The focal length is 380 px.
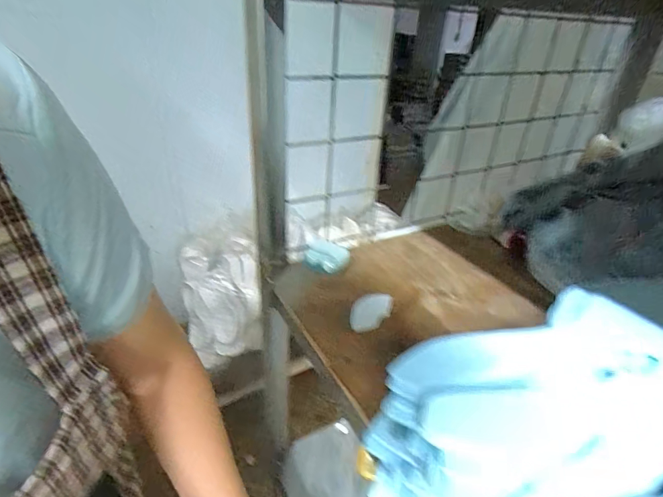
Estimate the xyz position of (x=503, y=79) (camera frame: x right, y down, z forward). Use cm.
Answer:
(22.8, -22.4, 50.9)

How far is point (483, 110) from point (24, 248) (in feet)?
1.986

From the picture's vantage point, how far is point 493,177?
1.959 feet

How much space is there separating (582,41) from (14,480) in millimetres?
776

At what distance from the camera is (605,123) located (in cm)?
68.6

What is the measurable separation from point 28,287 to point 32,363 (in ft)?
0.141

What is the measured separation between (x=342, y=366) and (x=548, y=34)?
0.534m

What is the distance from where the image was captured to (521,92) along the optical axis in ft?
1.787

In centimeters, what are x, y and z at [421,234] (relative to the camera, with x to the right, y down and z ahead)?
(12.9, -2.0, 55.1)

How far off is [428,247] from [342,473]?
15.56 inches

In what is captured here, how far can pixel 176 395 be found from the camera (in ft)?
1.212

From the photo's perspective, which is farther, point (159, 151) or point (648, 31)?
point (159, 151)

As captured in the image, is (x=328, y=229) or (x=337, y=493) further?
(x=337, y=493)

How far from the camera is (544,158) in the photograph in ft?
2.145

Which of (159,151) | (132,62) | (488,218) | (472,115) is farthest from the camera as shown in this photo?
(159,151)

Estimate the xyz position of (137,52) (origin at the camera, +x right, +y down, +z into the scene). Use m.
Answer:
(-0.718, -0.724, 1.420)

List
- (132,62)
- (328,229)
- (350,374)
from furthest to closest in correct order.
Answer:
1. (132,62)
2. (328,229)
3. (350,374)

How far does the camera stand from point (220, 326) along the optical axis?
1.640 meters

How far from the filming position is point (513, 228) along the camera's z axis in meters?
0.506

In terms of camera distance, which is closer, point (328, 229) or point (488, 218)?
point (328, 229)

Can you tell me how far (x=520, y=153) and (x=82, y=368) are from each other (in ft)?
2.005

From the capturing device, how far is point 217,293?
164.2 centimetres

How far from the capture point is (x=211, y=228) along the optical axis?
1659 millimetres
